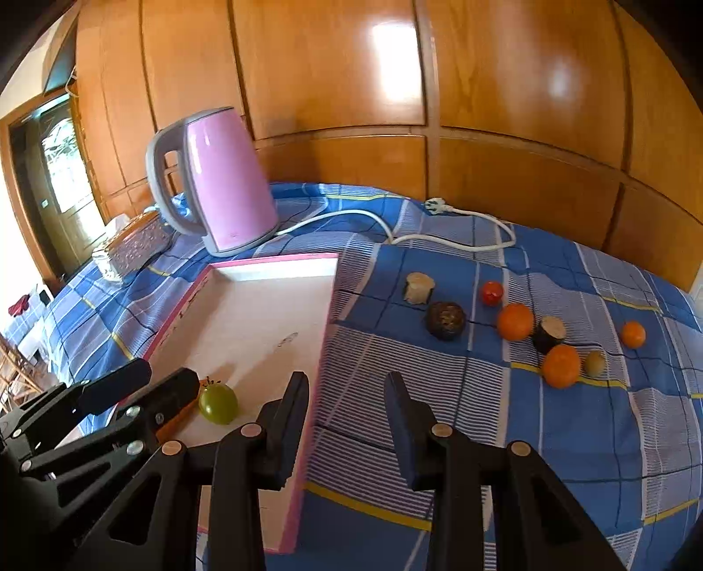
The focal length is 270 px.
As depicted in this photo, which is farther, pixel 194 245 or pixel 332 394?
pixel 194 245

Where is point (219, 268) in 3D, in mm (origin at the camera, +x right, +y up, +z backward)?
(-173, 52, -339)

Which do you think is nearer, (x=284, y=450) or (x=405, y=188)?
(x=284, y=450)

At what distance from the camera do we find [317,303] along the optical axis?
29.1 cm

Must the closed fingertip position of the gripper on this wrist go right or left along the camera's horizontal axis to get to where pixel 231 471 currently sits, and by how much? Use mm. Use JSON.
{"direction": "left", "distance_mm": 31}

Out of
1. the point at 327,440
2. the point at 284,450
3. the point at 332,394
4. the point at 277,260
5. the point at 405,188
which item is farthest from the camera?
the point at 405,188

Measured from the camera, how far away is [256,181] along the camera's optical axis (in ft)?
1.227

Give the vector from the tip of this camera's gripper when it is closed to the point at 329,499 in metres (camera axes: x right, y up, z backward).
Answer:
(-0.012, -0.092, -0.017)

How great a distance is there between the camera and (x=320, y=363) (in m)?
0.198

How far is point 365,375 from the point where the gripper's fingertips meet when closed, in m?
0.099

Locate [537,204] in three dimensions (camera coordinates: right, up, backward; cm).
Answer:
(34.2, 18.2, -36.8)

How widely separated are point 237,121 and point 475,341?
436 mm

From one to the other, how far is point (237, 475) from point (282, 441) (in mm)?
19

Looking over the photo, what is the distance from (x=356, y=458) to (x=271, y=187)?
21.13 inches

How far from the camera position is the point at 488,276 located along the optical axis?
0.299m

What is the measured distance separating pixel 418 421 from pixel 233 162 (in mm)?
401

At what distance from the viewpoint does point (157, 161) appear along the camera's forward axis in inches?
10.31

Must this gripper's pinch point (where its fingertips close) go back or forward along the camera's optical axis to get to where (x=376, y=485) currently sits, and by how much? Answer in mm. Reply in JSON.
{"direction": "forward", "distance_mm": 22}

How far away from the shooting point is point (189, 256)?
0.446m

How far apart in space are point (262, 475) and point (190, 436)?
17.1 centimetres

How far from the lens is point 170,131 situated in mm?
256

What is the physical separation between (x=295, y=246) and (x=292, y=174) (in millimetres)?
251

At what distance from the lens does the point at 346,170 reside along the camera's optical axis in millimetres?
476

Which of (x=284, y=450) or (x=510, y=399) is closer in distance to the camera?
(x=284, y=450)

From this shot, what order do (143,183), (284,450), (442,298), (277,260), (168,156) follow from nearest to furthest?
(284,450)
(442,298)
(277,260)
(168,156)
(143,183)

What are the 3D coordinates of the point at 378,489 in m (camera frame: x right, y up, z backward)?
(0.022, -0.122, -0.150)

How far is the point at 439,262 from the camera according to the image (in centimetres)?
31.9
